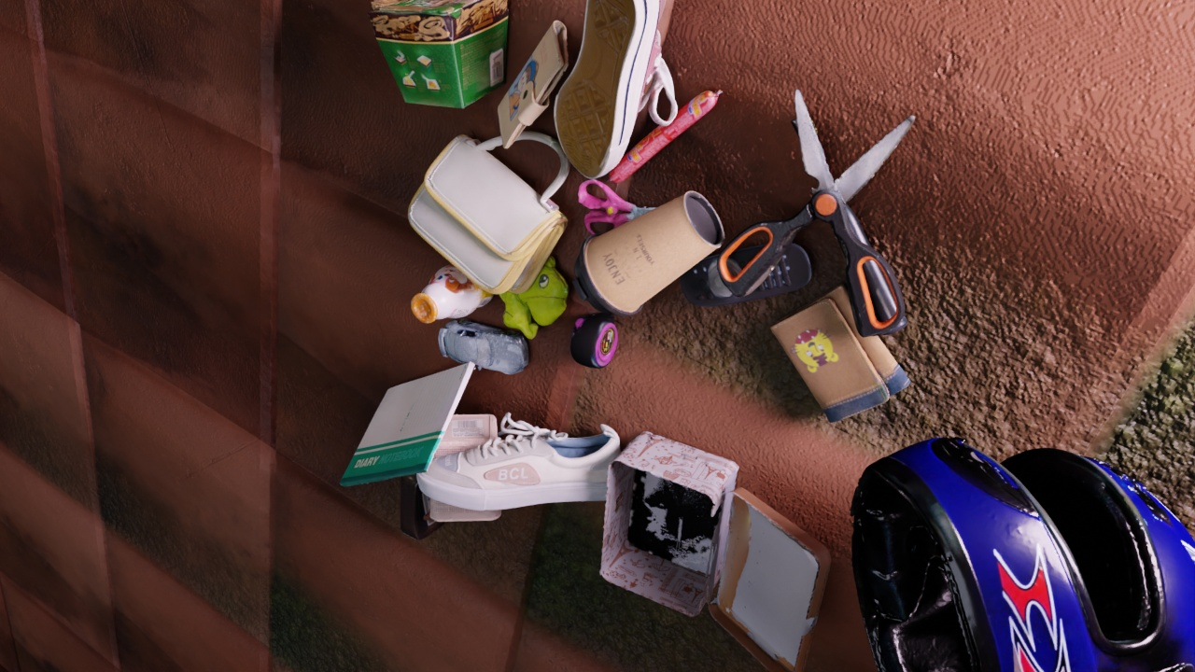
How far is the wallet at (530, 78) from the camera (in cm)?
86.0
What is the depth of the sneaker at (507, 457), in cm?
99.6
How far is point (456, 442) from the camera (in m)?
1.044
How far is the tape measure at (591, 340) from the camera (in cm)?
94.7
